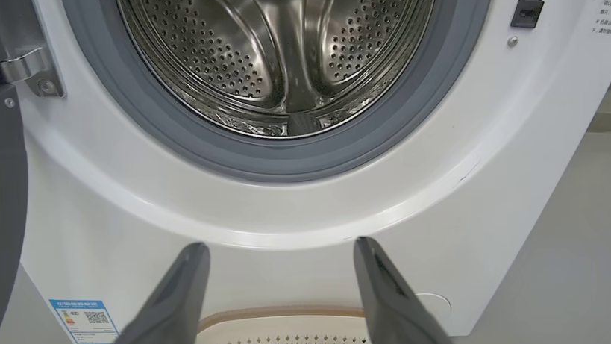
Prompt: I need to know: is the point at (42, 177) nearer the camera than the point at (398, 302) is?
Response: no

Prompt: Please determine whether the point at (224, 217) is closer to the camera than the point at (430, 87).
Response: no

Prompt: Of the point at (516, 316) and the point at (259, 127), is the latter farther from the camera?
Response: no

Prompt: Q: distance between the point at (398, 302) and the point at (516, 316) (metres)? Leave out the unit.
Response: 0.632

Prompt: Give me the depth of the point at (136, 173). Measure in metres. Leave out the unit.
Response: 0.347

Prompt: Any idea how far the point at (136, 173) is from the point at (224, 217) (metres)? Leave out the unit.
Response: 0.099

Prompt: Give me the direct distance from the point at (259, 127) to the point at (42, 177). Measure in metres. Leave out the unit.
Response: 0.202

